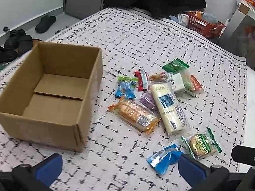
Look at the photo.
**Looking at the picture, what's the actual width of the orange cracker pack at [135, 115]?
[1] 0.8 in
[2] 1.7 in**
2

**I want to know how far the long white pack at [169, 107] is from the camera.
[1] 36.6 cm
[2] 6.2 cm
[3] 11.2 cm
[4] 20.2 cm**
1

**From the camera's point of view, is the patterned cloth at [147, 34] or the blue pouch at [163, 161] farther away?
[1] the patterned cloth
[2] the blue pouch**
1

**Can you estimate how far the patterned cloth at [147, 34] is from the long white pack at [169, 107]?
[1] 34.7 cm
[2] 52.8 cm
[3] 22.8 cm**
1

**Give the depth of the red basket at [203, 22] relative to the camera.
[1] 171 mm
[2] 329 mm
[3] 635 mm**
3

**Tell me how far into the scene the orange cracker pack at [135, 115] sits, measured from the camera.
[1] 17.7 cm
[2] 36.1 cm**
2

